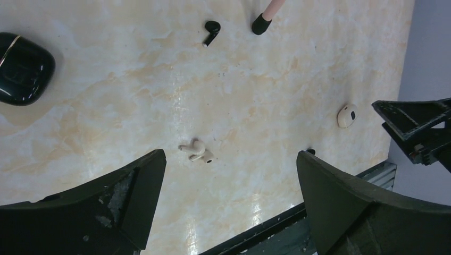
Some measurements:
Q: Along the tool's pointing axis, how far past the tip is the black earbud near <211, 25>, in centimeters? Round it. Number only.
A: 19
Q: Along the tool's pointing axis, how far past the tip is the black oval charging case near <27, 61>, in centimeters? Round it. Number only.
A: 7
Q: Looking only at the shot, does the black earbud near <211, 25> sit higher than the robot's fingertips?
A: yep
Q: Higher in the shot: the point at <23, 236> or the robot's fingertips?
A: the robot's fingertips
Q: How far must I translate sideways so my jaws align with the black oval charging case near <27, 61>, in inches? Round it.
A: 6 left
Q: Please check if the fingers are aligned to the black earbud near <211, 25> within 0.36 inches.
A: nope
